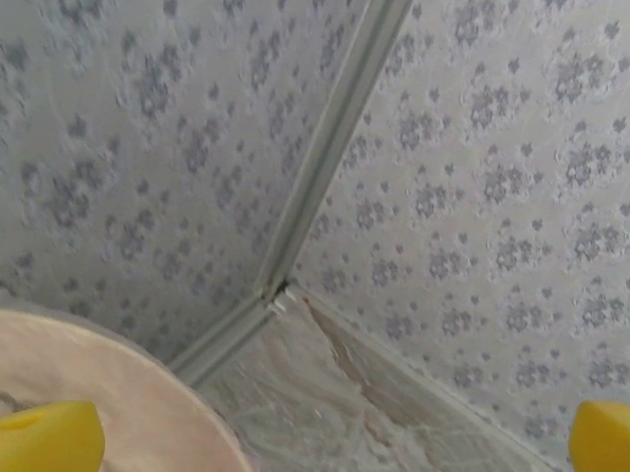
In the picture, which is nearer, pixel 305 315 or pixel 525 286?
pixel 525 286

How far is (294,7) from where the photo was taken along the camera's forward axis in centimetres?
38.4

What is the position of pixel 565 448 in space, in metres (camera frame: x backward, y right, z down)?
(-0.627, 0.340, 0.288)

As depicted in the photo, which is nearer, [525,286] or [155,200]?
[155,200]

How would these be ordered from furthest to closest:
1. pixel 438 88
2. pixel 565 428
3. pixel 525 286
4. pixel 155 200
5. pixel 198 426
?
pixel 565 428 > pixel 525 286 > pixel 438 88 > pixel 155 200 > pixel 198 426

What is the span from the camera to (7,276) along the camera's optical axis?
28.8cm

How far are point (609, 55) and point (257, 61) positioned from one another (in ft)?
1.063

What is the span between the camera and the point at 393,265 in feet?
2.124

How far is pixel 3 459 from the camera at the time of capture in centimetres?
6.8

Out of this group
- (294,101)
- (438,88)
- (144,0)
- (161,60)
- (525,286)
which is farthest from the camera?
(525,286)

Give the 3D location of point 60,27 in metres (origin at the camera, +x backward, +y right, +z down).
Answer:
(-0.226, -0.118, -0.097)

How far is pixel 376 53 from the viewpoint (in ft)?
1.707

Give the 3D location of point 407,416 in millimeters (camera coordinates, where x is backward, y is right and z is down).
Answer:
(-615, 120, 236)

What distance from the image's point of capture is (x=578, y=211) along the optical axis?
0.503 metres

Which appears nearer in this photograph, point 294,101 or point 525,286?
point 294,101

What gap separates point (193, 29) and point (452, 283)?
44.4 cm

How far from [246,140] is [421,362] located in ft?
1.404

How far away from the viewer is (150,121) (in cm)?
31.7

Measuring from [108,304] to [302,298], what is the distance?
35.2cm

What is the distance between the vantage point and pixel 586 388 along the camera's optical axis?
0.577 meters

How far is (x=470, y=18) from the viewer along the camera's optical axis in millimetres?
482

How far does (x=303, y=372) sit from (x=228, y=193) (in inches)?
10.46

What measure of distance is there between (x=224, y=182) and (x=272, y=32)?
143 mm
